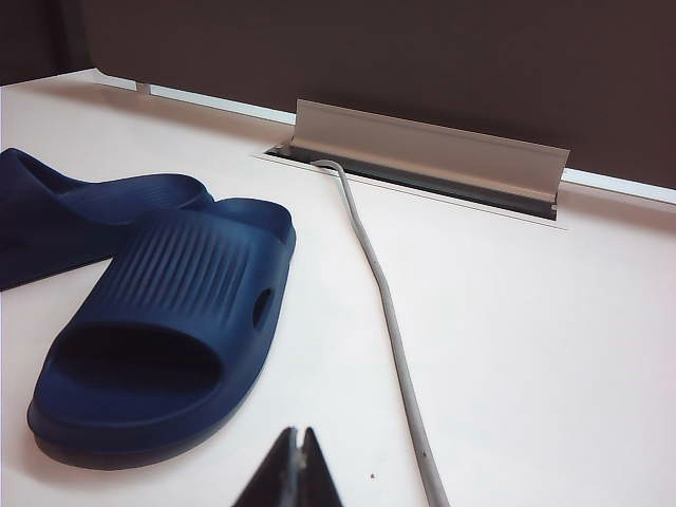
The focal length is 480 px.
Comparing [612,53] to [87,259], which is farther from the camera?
[612,53]

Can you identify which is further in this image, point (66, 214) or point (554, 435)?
point (66, 214)

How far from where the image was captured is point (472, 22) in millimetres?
577

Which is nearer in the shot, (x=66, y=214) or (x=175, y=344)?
(x=175, y=344)

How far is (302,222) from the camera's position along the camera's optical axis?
0.485 m

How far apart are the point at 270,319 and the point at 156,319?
8.1 centimetres

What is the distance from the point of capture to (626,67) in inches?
21.29

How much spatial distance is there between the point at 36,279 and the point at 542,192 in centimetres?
54.8

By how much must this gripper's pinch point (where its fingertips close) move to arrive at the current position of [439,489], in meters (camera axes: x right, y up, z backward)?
(0.057, -0.083, -0.148)

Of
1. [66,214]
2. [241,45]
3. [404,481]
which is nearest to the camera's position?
[404,481]

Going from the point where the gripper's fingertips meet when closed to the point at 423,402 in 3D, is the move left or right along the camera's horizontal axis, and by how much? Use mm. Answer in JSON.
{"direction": "right", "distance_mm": 57}

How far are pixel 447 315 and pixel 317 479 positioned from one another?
30.1 cm

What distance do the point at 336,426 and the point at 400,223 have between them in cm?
27.0

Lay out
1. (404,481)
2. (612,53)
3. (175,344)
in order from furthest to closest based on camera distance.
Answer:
1. (612,53)
2. (175,344)
3. (404,481)

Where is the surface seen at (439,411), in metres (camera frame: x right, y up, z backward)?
(0.058, -0.096, -0.290)

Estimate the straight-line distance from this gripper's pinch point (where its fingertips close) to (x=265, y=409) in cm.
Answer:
19.5

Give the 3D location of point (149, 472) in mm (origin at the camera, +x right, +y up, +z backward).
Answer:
(-96, -109, -239)

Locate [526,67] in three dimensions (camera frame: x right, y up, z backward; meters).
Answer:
(0.219, 0.222, -0.579)

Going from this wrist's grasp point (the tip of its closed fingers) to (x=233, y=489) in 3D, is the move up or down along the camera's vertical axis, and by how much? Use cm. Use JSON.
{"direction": "down", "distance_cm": 7.9}

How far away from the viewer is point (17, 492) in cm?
22.2

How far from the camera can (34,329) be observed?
319 mm

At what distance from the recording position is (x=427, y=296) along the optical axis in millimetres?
392

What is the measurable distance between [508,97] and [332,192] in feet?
0.844

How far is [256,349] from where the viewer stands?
0.290m

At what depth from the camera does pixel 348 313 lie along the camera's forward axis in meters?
0.364

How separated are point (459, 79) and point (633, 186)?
10.09 inches

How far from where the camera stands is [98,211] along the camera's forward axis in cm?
40.4
